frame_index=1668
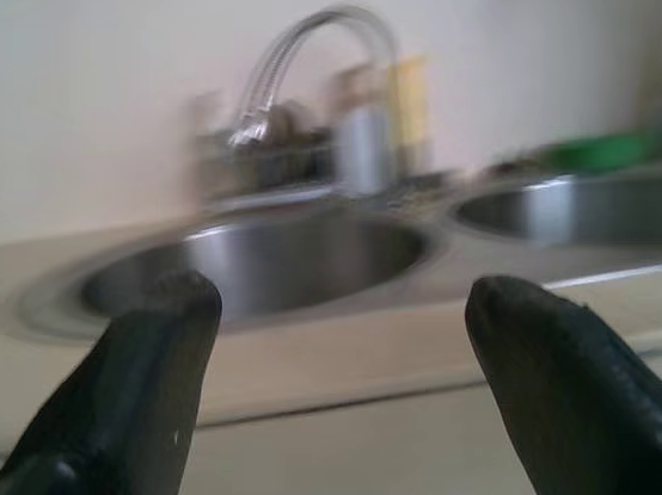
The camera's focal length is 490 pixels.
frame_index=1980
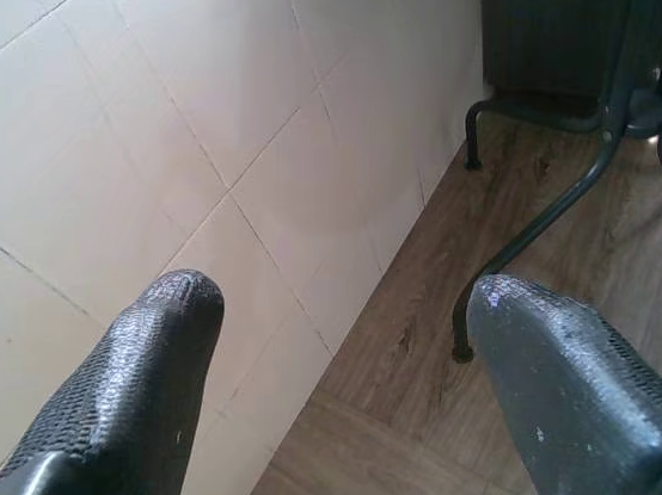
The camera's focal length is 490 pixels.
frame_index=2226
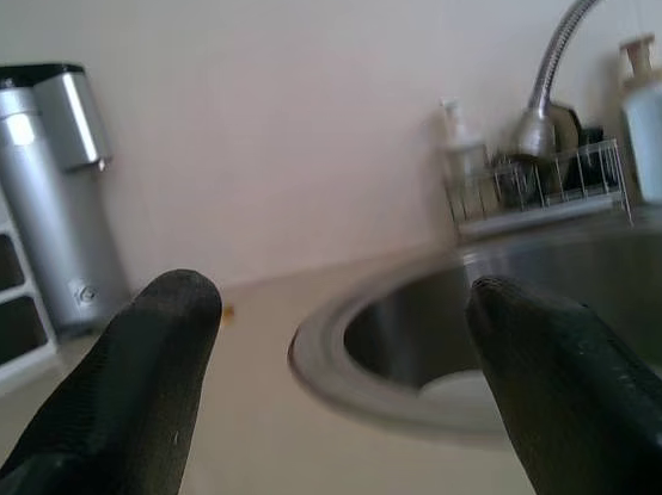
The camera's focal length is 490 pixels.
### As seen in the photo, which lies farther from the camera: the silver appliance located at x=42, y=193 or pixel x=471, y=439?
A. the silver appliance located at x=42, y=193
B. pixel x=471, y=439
A

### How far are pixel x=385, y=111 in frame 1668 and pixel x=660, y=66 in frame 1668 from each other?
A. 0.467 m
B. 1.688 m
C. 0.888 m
A

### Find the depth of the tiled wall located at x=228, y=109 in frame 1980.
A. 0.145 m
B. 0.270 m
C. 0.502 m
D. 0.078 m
C

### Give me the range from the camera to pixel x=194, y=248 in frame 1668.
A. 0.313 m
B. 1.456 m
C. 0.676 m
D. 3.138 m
C

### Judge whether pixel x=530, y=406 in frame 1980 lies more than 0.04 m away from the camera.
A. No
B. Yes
B

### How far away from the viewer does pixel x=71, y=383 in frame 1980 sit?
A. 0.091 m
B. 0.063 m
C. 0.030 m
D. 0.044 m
B

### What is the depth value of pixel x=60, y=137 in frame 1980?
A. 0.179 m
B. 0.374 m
B

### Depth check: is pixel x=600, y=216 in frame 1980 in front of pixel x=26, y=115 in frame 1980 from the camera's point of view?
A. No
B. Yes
A

